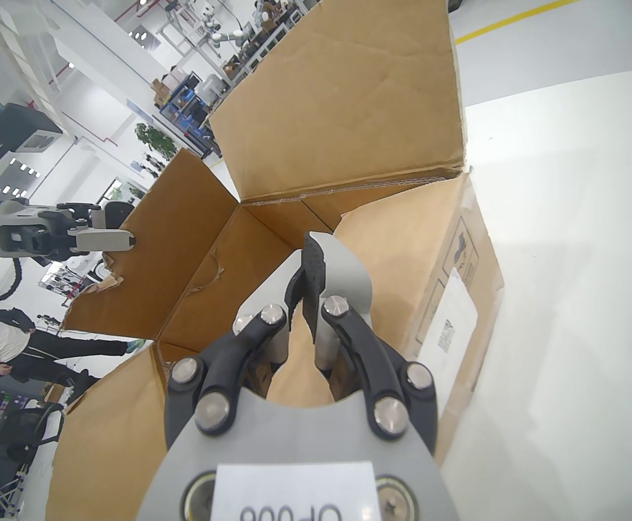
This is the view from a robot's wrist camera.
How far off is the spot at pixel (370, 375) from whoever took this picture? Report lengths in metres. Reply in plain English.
Looks like 0.06 m.
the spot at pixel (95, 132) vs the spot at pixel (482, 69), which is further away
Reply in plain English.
Probably the spot at pixel (95, 132).
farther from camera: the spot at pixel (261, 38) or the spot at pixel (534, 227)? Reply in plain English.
The spot at pixel (261, 38) is further.
